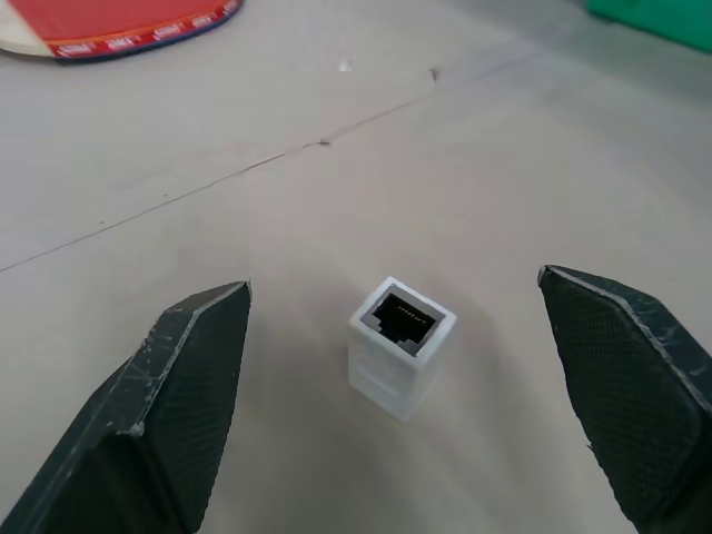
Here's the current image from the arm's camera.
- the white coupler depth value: 9.7 centimeters
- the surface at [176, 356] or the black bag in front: not found
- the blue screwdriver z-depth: blue screwdriver not visible
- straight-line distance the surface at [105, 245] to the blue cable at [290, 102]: not found
